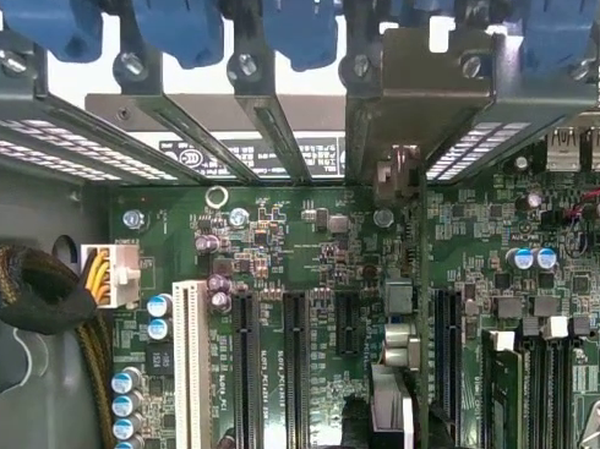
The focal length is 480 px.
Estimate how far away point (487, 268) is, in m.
0.200
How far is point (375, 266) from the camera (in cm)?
19.8
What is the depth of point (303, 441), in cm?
19.8
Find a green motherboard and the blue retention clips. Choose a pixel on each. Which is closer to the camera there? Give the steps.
Green motherboard: at (285, 250), depth ≈ 19.6 cm
Blue retention clips: at (176, 18), depth ≈ 7.4 cm
Comparison: 7.4 < 19.6
Answer: blue retention clips
